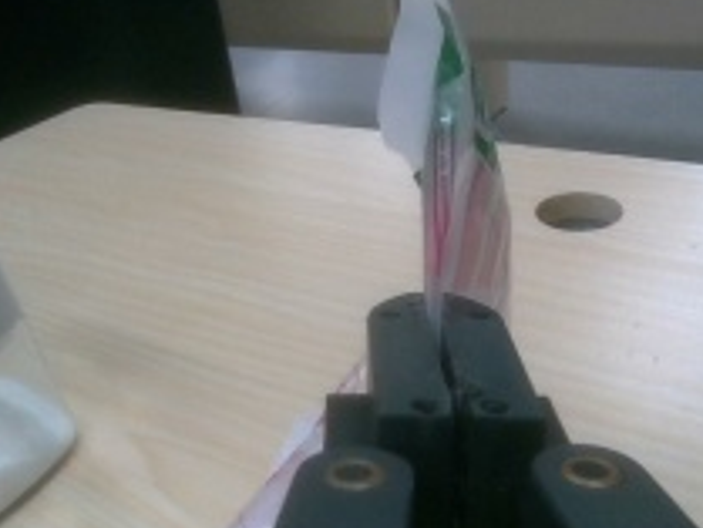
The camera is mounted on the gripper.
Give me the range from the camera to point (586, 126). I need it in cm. about 217.1cm
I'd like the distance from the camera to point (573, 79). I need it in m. about 2.481m
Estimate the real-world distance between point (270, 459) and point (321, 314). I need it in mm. about 99mm
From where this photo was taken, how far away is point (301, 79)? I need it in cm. about 246.4cm
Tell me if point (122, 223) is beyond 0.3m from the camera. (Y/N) Y
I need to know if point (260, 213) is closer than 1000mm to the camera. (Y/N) Y
